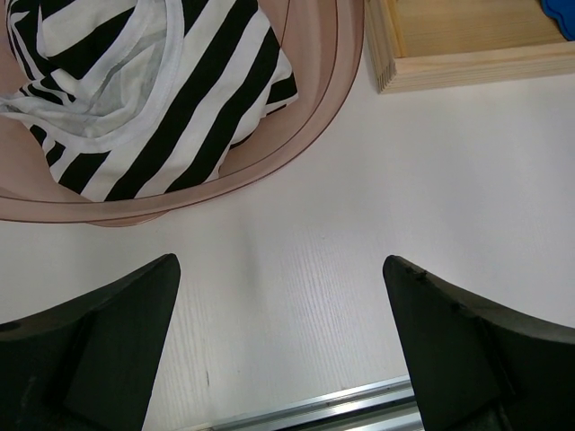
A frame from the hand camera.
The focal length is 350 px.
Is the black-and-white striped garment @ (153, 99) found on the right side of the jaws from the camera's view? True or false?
False

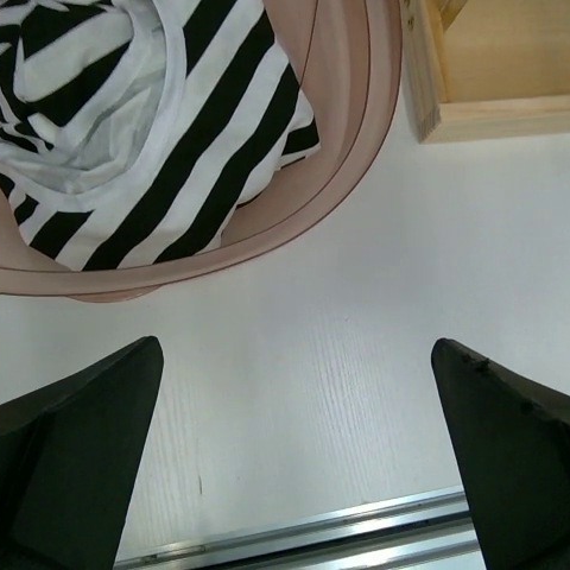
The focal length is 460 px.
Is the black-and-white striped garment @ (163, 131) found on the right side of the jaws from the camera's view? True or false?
False

